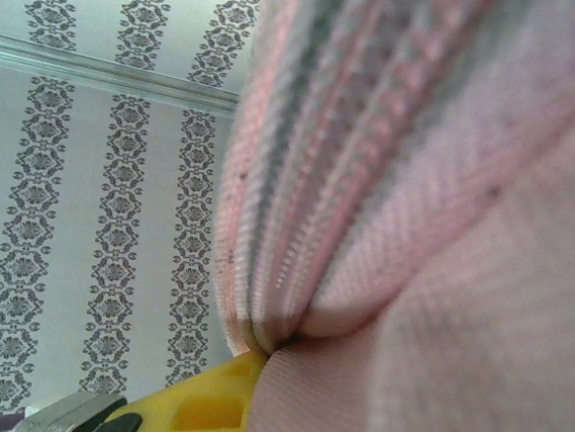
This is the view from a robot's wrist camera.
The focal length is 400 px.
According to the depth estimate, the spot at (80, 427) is 14.5 centimeters from the camera.
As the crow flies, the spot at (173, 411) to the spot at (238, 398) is 1.1 centimeters.
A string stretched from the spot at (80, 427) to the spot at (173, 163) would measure 65.8 centimeters.
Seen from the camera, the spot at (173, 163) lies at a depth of 76.1 centimeters.
